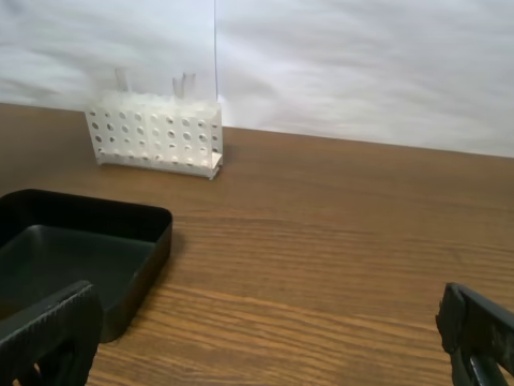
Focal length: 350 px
how far is the tray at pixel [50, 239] away from the gripper tips
I need it in cm.

35

